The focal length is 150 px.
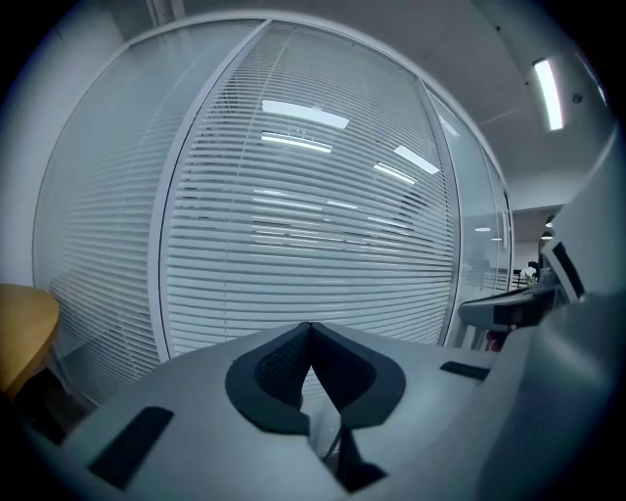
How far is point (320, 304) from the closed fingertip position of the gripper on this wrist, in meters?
0.22

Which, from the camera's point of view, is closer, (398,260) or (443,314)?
(398,260)

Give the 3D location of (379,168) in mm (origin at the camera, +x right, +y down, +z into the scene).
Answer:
(186, -234, 362)

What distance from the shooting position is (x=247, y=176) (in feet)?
0.91

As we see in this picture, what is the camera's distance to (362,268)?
35.1cm

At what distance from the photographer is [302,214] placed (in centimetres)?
30.9

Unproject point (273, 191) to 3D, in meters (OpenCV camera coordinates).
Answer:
(-0.083, -0.127, 0.291)

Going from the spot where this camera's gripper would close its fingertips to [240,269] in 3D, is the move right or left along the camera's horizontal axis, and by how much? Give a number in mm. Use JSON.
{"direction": "left", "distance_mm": 153}

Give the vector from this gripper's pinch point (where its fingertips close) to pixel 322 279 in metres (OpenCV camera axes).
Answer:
(0.013, 0.008, 0.213)

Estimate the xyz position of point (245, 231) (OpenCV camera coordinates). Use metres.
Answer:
(-0.136, -0.041, 0.279)

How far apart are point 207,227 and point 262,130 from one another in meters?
0.25

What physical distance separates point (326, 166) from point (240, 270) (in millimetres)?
301

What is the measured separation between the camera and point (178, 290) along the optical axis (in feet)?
0.78

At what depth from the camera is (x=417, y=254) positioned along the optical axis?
0.41m

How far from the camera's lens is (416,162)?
40.9 centimetres

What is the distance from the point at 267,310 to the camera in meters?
0.29

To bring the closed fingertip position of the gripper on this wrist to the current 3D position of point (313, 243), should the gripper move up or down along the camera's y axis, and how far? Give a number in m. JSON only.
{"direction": "up", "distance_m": 0.072}

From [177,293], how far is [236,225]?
19.3cm

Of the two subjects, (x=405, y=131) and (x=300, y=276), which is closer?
(x=300, y=276)

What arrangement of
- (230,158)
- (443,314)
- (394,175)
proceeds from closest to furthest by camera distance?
1. (230,158)
2. (394,175)
3. (443,314)

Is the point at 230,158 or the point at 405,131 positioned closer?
the point at 230,158

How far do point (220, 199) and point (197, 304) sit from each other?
0.22m

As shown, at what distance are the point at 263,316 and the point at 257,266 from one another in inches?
4.22

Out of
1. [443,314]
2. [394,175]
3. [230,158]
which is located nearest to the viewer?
[230,158]

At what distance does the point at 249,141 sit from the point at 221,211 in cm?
17.4

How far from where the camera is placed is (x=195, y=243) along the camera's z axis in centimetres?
25.0

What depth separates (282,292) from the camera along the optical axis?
299 millimetres
